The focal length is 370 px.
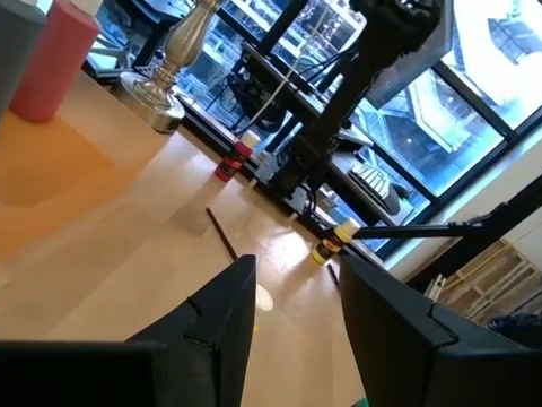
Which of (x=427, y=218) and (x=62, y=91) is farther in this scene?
(x=427, y=218)

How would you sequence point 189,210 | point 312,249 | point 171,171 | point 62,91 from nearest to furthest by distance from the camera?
point 62,91, point 189,210, point 171,171, point 312,249

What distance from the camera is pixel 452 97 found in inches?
129.79

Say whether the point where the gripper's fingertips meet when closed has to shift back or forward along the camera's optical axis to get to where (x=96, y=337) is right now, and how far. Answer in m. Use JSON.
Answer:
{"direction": "forward", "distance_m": 0.175}

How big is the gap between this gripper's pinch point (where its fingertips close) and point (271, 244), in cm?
50.0

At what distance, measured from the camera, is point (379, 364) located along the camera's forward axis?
7.8 cm

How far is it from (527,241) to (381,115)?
1.730 meters

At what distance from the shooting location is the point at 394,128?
3.447m

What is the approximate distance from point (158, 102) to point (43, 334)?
1.490ft

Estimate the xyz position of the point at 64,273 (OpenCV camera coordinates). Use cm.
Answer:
(-17.6, 5.9, 30.6)

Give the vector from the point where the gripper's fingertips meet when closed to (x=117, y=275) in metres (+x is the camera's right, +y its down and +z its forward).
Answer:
(-0.154, 0.048, 0.234)

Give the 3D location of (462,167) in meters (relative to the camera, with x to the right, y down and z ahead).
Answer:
(1.805, -0.336, 3.476)

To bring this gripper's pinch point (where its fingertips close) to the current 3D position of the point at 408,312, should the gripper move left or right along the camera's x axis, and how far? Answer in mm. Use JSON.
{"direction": "right", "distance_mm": 19}

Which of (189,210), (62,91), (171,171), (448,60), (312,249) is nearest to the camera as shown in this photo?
(62,91)

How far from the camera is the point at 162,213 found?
46.4 cm

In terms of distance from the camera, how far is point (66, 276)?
30.4 cm

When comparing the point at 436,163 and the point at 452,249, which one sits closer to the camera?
the point at 452,249

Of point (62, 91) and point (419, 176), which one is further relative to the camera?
point (419, 176)

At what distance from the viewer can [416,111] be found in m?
3.375

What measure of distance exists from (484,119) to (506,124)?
0.608ft

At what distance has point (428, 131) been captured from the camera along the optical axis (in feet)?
11.219

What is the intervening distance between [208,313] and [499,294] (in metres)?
4.175

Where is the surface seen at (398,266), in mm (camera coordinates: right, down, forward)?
(1280, 633, 3706)

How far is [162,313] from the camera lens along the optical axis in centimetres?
34.6

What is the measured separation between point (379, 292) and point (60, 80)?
1.459 ft

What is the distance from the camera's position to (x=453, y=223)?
28.76 inches

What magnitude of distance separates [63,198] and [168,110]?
12.48 inches
